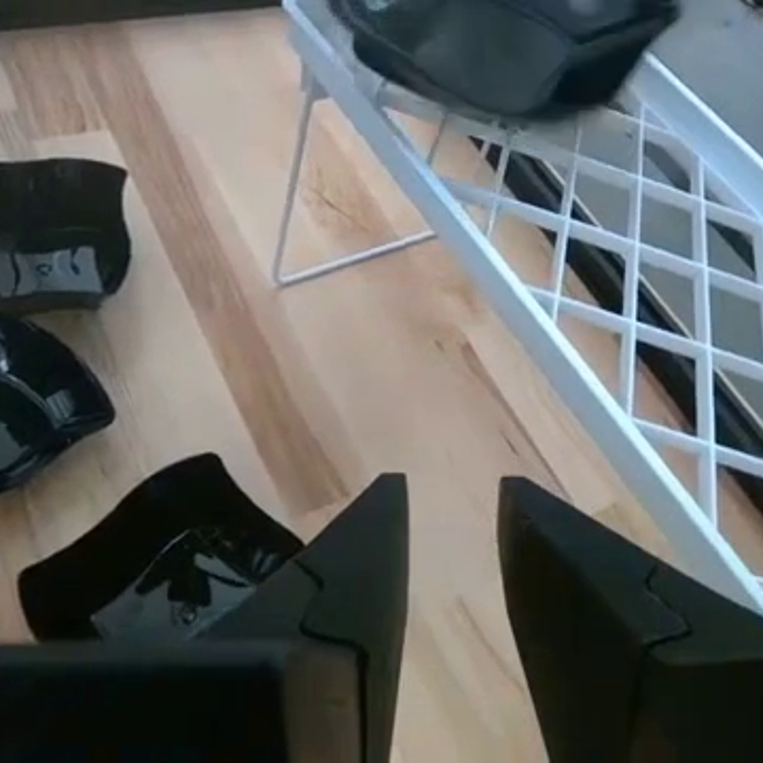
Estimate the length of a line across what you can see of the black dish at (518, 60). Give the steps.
Physical size ~ 9.0 cm
Opposite edges: (361, 59), (636, 59)
Apparent size = 636 - 361 = 275 px
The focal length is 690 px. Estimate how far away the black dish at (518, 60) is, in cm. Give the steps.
Distance = focal length * physical size / apparent size = 690 * 9.0 / 275 = 22.6 cm
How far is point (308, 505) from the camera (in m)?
0.305
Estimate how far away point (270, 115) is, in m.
0.440
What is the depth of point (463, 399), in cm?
35.5
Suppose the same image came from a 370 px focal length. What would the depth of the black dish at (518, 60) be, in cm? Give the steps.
Distance = focal length * physical size / apparent size = 370 * 9.0 / 275 = 12.1 cm
